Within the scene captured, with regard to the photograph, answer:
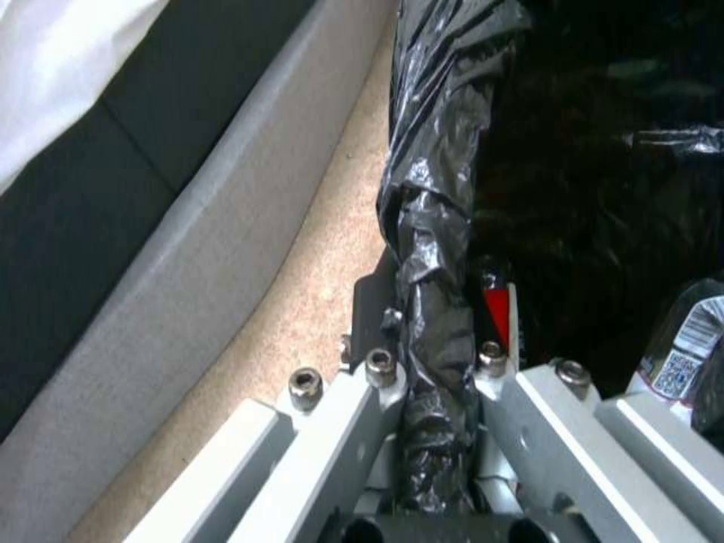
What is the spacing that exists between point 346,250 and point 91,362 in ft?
1.185

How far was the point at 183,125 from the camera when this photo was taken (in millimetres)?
472

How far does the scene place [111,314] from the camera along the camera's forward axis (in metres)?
0.450

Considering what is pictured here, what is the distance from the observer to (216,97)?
0.495 metres

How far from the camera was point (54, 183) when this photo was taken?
0.377m

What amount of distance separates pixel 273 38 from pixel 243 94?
79 millimetres

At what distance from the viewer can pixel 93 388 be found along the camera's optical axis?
474mm

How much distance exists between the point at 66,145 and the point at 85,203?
48 mm

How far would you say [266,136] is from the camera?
1.781 ft

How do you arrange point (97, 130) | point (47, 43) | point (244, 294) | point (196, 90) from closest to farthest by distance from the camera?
point (47, 43)
point (97, 130)
point (196, 90)
point (244, 294)

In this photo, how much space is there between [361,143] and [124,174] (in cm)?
40.6

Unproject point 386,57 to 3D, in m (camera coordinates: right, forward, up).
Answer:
(0.059, 0.788, 0.340)

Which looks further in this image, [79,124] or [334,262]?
[334,262]

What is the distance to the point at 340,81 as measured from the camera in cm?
68.0

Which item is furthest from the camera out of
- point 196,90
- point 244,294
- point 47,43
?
point 244,294

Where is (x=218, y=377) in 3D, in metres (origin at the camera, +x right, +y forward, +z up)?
(-0.219, 0.580, -0.124)

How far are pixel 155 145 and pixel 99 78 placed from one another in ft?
0.258

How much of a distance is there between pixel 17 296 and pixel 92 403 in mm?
157

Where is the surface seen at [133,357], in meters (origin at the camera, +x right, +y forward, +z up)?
(-0.300, 0.494, -0.086)

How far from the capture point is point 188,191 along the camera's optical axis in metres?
0.487

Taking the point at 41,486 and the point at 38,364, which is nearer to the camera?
the point at 38,364

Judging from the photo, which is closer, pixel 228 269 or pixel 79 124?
pixel 79 124

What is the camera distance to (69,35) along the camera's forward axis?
35.9 cm
